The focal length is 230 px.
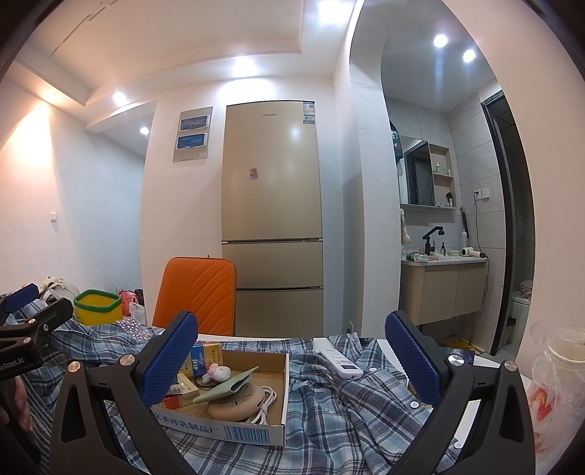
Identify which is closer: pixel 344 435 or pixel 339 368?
pixel 344 435

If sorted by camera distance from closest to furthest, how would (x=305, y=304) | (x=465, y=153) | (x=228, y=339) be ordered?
(x=228, y=339), (x=305, y=304), (x=465, y=153)

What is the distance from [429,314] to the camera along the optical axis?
1233 mm

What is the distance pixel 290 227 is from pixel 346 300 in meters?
0.762

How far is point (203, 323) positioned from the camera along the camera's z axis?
2.201ft

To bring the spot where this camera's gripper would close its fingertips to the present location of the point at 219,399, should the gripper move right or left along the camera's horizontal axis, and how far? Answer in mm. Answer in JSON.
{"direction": "left", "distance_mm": 93}

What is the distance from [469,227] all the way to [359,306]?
4.421ft

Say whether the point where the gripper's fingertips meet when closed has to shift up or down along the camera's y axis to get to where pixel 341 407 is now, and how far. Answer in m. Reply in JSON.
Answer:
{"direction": "down", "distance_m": 0.182}

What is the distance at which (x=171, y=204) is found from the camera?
1614 millimetres

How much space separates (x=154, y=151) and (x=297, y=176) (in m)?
1.424

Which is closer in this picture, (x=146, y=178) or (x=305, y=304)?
(x=305, y=304)

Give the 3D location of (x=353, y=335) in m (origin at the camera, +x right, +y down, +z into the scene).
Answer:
(0.136, 0.198, 0.457)

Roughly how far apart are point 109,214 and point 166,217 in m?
1.722

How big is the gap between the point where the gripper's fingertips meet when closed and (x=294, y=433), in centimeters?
19.3

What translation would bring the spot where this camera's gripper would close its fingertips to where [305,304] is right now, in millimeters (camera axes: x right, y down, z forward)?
(68, 262, 1008)

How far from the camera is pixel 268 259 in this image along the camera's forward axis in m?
1.129

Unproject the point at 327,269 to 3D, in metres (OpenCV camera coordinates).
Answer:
(0.261, 0.169, 1.665)

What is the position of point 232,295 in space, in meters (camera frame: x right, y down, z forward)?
(-0.184, 0.149, 0.659)

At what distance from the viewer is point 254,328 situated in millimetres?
1132

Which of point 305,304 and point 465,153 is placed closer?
point 305,304

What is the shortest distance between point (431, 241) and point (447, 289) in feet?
1.727

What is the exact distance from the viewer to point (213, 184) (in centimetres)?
161.9

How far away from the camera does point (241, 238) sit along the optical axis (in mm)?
1124

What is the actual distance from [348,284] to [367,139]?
38.45 inches

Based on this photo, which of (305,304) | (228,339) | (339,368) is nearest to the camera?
(339,368)

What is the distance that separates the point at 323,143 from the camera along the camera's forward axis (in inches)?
64.79

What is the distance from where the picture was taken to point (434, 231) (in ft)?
4.836
